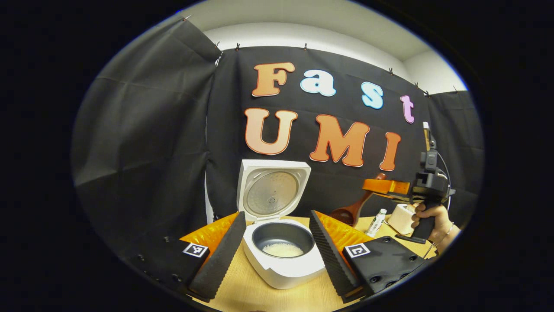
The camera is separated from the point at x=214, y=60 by 793 mm.
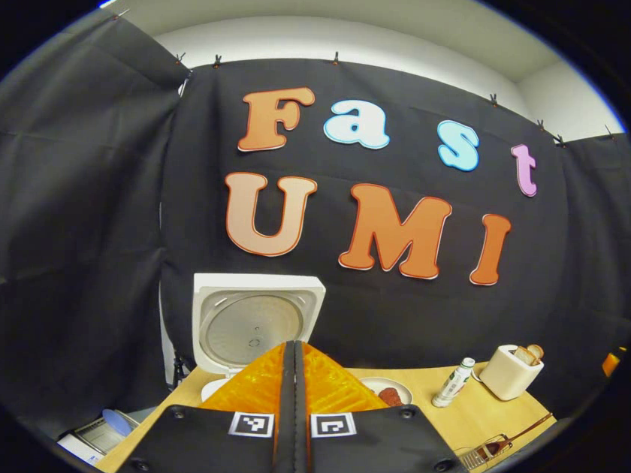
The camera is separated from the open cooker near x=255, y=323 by 354 mm.
